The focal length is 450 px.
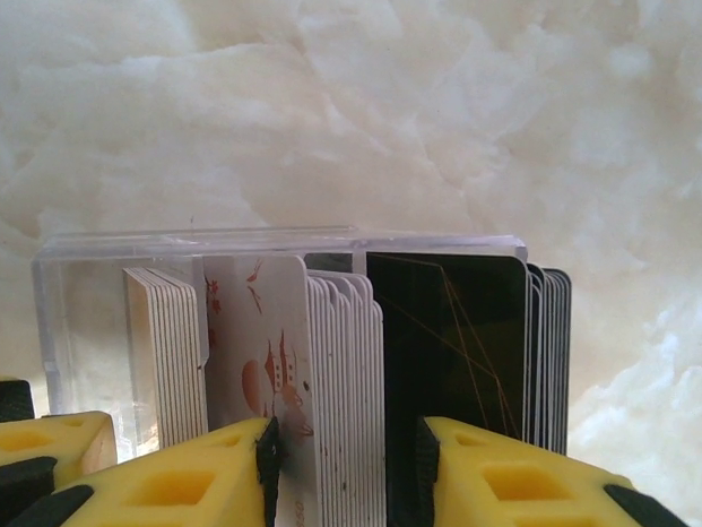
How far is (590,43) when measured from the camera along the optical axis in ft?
0.524

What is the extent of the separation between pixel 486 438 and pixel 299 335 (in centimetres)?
3.8

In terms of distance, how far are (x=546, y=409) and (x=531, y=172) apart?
3.93 inches

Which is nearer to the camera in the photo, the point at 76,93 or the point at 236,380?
the point at 236,380

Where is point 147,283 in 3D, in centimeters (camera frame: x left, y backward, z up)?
(4.1, -8.8, -0.4)

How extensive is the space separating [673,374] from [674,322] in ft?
0.071

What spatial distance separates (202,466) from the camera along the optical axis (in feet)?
0.227

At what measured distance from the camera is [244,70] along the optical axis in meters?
0.137

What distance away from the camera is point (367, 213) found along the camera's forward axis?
149 millimetres

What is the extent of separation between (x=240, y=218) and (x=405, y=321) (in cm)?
6.8

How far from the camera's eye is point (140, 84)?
13.2 cm

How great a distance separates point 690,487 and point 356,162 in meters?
0.197

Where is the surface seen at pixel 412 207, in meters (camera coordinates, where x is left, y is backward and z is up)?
(-0.021, -0.152, 0.019)

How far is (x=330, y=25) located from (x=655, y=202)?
5.42 inches

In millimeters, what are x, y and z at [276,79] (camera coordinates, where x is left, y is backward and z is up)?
(23, -140, 58)

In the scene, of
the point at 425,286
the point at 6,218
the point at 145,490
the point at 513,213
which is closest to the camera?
the point at 145,490

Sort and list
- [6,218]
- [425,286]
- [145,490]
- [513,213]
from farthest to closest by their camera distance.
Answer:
1. [513,213]
2. [6,218]
3. [425,286]
4. [145,490]

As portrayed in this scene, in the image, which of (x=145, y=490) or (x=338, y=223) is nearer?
(x=145, y=490)

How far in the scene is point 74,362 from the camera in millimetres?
135

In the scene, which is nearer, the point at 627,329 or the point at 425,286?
the point at 425,286

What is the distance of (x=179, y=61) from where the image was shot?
5.25 inches

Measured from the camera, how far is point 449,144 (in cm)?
15.3

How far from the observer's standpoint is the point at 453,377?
0.306ft
